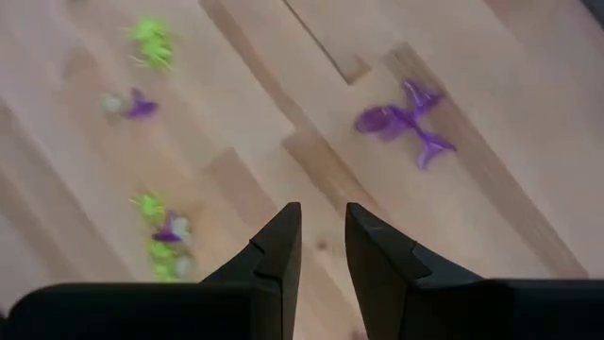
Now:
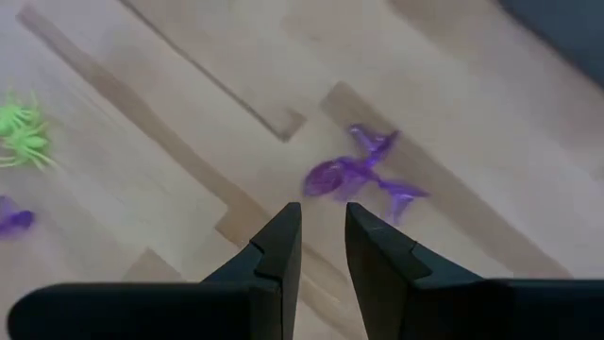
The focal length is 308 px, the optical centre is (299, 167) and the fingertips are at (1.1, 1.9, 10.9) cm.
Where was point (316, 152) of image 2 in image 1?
[372, 97]
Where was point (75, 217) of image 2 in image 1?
[183, 113]
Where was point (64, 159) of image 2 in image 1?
[181, 68]
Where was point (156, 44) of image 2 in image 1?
out of view
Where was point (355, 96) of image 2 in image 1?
[414, 55]
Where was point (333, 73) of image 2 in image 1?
[400, 33]
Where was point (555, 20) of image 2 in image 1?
out of view
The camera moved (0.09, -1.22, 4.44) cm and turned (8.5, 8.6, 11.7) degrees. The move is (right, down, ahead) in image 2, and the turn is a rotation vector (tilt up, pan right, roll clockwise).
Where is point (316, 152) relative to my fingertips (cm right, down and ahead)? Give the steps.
Same point in image 1: (372, 97)
Lens distortion: small
With the camera's turn undone = (372, 97) rotated by (-8.5, -8.6, -11.7) degrees = (313, 136)
Parallax in y = 136 - 152 = -16 px
Pixels from centre = 136 - 167 = -31 px
Depth = (focal length · move down - pixels from centre · move ahead) / parallax = (308 · (-1.22) - (-31) · 4.44) / (-16) = (-375.76 - (-137.64)) / (-16) = -238.12 / (-16) = 14.9 cm
Right of the camera = (x - centre x) · depth / focal length = (316 - 299) · 14.9 / 308 = 0.8 cm
Down from the camera = (y - centre y) · depth / focal length = (152 - 167) · 14.9 / 308 = -0.7 cm
Offset = (right, down, depth) - fingertips = (0.8, -0.7, 14.9) - (1.1, 1.9, 10.9) = (-0.3, -2.6, 4.0) cm
Between the fingers? no
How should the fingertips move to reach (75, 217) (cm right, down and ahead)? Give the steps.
Same point in image 1: (183, 113)
Lens distortion: small
With the camera's turn undone = (183, 113) rotated by (-8.5, -8.6, -11.7) degrees = (124, 188)
Parallax in x = 124 - 75 = 49 px
Pixels from centre = 124 - 299 = -175 px
Depth = (focal length · move right - pixels from centre · move ahead) / parallax = (308 · 0.09 - (-175) · 4.44) / 49 = (27.72 - (-777)) / 49 = 804.72 / 49 = 16.4 cm
Right of the camera ≈ -12.1 cm
Down from the camera ≈ 2.7 cm
Offset = (right, down, depth) - fingertips = (-12.1, 2.7, 16.4) - (1.1, 1.9, 10.9) = (-13.2, 0.8, 5.5) cm
Between the fingers? no
